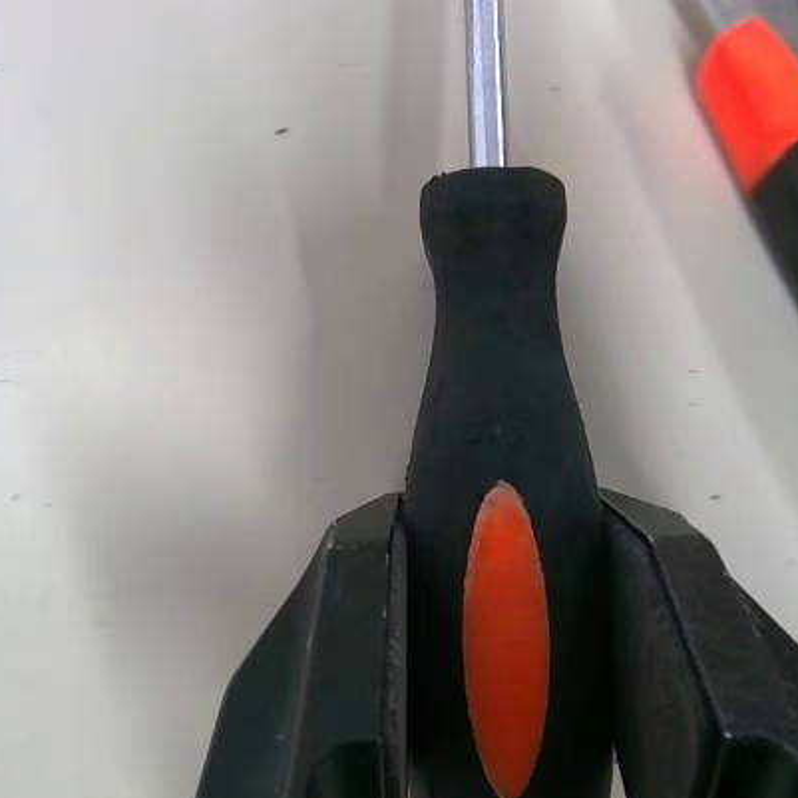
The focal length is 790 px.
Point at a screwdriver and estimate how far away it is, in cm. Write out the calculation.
Pixel: (498, 576)
Endpoints: (411, 460), (590, 455)
Span in the image = √((590 − 411)² + (460 − 455)²) = 179 px
True span ≈ 1.9 cm
Distance from the camera = focal length × true span ÷ span in the image = 790 × 1.9 ÷ 179 = 8.4 cm
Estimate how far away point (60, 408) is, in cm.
10.1
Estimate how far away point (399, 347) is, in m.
0.104
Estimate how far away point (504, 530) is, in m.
0.078
